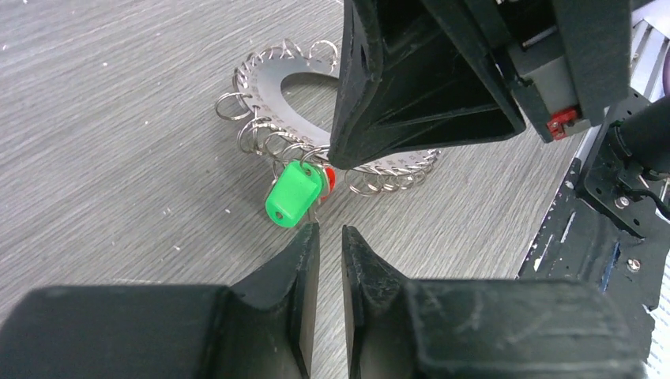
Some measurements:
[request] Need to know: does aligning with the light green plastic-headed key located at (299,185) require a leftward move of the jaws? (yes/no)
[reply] yes
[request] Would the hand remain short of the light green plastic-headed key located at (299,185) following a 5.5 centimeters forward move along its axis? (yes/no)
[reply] no
